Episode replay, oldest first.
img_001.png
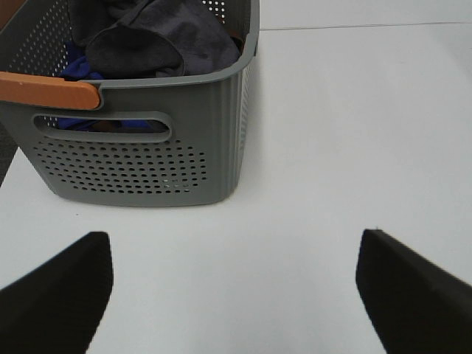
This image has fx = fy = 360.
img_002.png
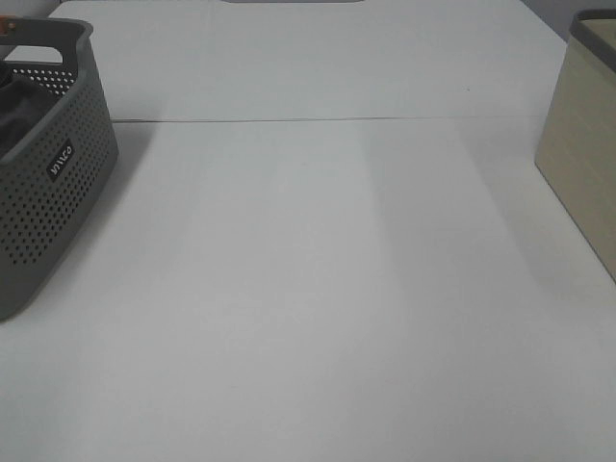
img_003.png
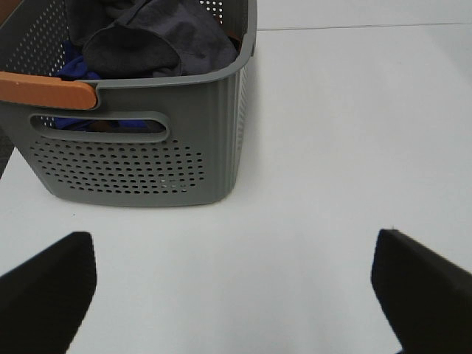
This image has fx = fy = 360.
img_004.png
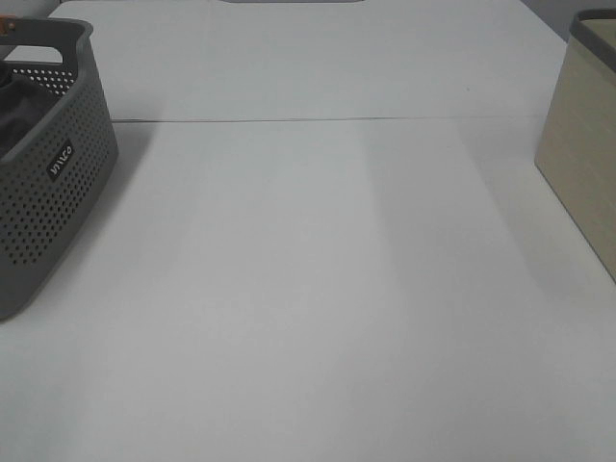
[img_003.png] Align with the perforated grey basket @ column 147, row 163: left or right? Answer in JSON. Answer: {"answer": "left"}
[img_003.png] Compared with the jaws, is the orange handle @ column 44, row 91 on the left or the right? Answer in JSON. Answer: {"answer": "left"}
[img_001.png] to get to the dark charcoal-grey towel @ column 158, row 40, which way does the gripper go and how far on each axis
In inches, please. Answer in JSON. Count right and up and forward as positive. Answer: {"right_in": -3.3, "up_in": 2.0, "forward_in": 14.0}
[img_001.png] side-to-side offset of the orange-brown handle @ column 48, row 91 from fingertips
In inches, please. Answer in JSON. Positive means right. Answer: {"right_in": -5.5}
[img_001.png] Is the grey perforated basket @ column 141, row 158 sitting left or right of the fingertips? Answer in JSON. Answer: {"answer": "left"}
